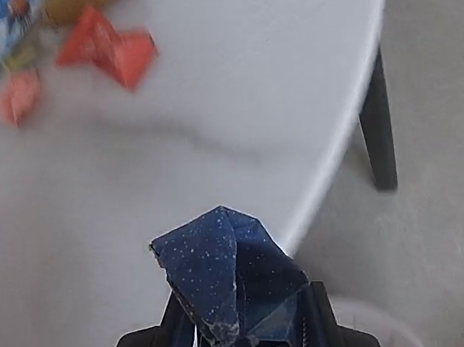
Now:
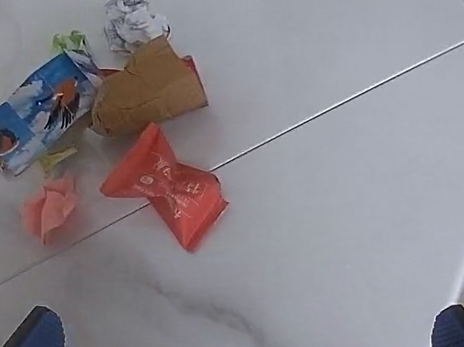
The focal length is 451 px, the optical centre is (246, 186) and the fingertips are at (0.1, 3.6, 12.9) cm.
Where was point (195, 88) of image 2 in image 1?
out of view
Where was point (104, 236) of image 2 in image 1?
[64, 104]
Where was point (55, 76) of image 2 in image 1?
out of view
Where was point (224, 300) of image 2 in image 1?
[163, 119]
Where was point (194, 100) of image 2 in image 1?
out of view
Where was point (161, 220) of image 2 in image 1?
[106, 75]
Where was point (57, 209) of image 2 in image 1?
[23, 95]
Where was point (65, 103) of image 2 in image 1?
[19, 11]
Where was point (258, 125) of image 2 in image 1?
out of view
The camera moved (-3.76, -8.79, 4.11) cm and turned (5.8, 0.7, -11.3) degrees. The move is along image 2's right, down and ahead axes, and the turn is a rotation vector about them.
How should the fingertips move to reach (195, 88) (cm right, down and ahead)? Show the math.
Match in image 1: out of view, so can't triangulate
Depth ≈ 29.4 cm
Right of the camera = (x - centre x) × depth / focal length = (195 - 246) × 29.4 / 451 = -3.3 cm
Down from the camera = (y - centre y) × depth / focal length = (88 - 186) × 29.4 / 451 = -6.4 cm
From the fingertips = (right, down, depth) - fingertips = (-3.3, -6.4, 29.4) - (0.1, 3.6, 12.9) = (-3.4, -10.0, 16.5) cm
Between the fingers? no
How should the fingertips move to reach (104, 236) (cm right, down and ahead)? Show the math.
Match in image 1: (64, 104)
Lens distortion: too large to triangulate
Depth ≈ 28.1 cm
Right of the camera ≈ -9.2 cm
Down from the camera ≈ 3.2 cm
From the fingertips = (right, down, depth) - fingertips = (-9.2, 3.2, 28.1) - (0.1, 3.6, 12.9) = (-9.3, -0.4, 15.2) cm
Between the fingers? no
